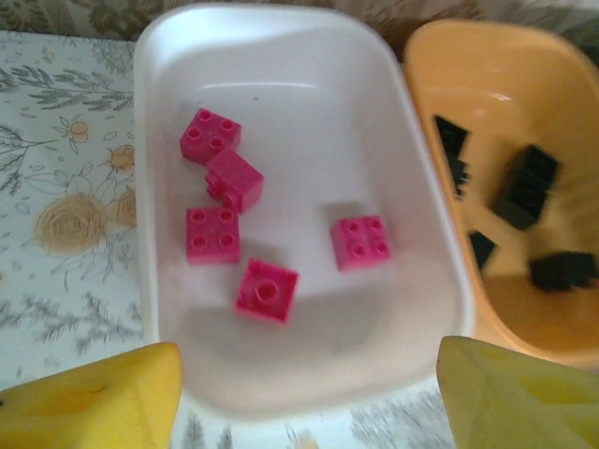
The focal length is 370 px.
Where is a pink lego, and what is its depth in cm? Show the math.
Pixel: (212, 228)
Edge pixels: (212, 209), (213, 263)
Apparent span = √((213 - 212)² + (263 - 209)²) = 54 px
Physical span ≈ 3.3 cm
Distance = focal length · physical span / apparent span = 370 · 3.3 / 54 = 22.6 cm
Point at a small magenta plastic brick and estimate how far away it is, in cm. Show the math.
Pixel: (211, 133)
Edge pixels: (198, 163), (221, 117)
Apparent span = √((221 - 198)² + (163 - 117)²) = 51 px
Physical span ≈ 3.5 cm
Distance = focal length · physical span / apparent span = 370 · 3.5 / 51 = 25.4 cm
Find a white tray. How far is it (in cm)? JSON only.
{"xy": [313, 86], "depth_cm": 29.4}
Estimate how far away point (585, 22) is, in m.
0.338
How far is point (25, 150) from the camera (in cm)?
23.9
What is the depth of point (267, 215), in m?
0.253
